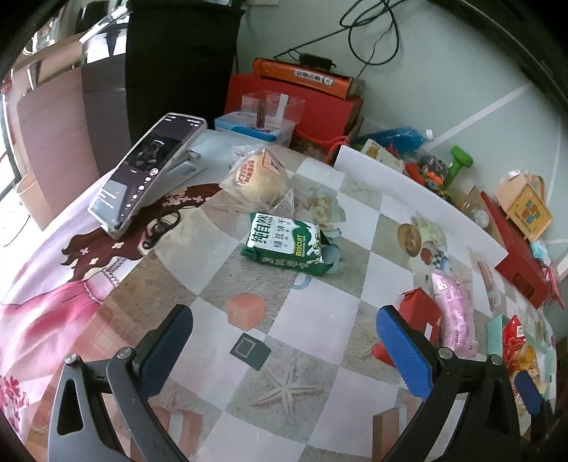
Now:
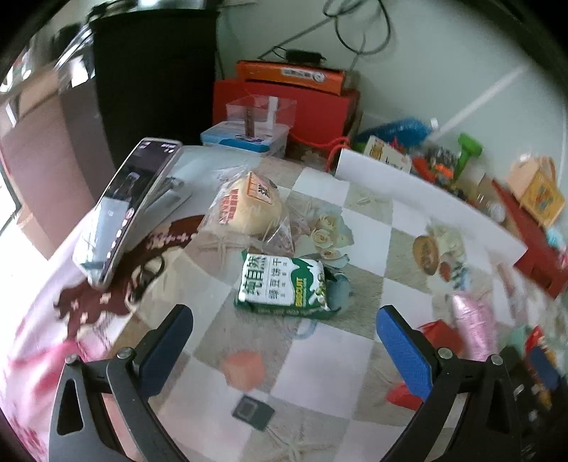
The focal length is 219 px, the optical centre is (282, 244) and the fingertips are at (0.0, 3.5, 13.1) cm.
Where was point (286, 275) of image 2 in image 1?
[288, 231]
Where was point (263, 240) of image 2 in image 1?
[270, 205]
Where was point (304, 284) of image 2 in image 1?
[303, 239]
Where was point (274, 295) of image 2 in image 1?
[278, 245]
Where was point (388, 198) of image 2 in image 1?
[379, 190]
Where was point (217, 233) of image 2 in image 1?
[233, 194]
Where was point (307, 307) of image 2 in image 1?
[305, 257]
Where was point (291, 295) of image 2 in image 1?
[293, 246]
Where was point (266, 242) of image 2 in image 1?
[272, 208]
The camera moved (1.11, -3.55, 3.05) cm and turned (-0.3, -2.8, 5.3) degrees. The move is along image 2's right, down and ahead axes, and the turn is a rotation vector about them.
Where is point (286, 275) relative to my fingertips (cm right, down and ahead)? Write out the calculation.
Match in image 1: (288, 231)
Lens distortion: small
Corrected for the turn = (288, 231) rotated by (0.3, 2.8, -5.3) degrees = (297, 229)
Parallax in y = 229 − 275 = -46 px
Pixels from centre = 229 − 244 = -15 px
Depth = (focal length × move down − pixels from centre × move ahead) ÷ parallax = (219 × (-3.55) − (-15) × 3.05) ÷ (-46) = (-777.45 − (-45.75)) ÷ (-46) = -731.7 ÷ (-46) = 15.9 cm
Right of the camera = (x − centre x) × depth ÷ focal length = (286 − 282) × 15.9 ÷ 219 = 0.3 cm
Down from the camera = (y − centre y) × depth ÷ focal length = (275 − 244) × 15.9 ÷ 219 = 2.3 cm
Offset = (right, down, depth) − fingertips = (0.3, 2.3, 15.9) − (0.0, 3.5, 13.1) = (0.3, -1.2, 2.8) cm
Would the fingertips close on that exact spot? no
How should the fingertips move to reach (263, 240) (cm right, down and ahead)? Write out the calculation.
Match in image 1: (270, 205)
Lens distortion: small
Corrected for the turn = (270, 205) rotated by (0.3, 2.8, -5.3) degrees = (277, 205)
Parallax in y = 205 − 240 = -35 px
Pixels from centre = 205 − 244 = -39 px
Depth = (focal length × move down − pixels from centre × move ahead) ÷ parallax = (219 × (-3.55) − (-39) × 3.05) ÷ (-35) = (-777.45 − (-118.95)) ÷ (-35) = -658.5 ÷ (-35) = 18.8 cm
Right of the camera = (x − centre x) × depth ÷ focal length = (263 − 282) × 18.8 ÷ 219 = -1.6 cm
Down from the camera = (y − centre y) × depth ÷ focal length = (240 − 244) × 18.8 ÷ 219 = -0.3 cm
Offset = (right, down, depth) − fingertips = (-1.6, -0.3, 18.8) − (0.0, 3.5, 13.1) = (-1.6, -3.8, 5.7) cm
Would the fingertips close on that exact spot? no
